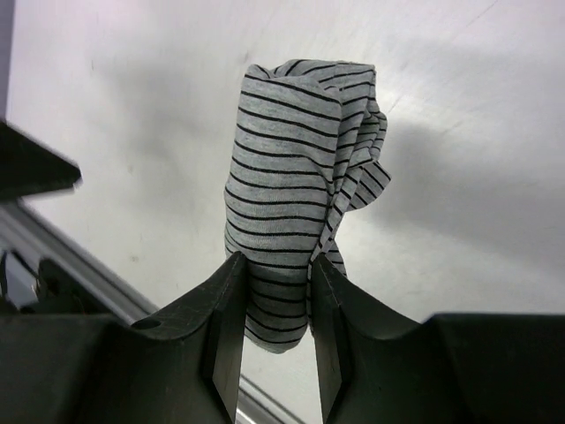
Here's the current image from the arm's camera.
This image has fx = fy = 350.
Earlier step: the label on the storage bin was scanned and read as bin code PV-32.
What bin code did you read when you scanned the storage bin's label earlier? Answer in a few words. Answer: PV-32
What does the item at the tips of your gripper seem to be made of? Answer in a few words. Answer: Soft, thin fabric
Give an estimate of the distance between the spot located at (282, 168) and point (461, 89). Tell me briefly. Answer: Roughly 0.186 m.
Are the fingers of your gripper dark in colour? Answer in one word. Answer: Yes
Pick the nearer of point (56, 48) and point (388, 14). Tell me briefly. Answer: Going with point (388, 14).
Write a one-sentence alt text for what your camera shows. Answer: A gripper reaches toward a folded piece of striped cloth over a pale surface.
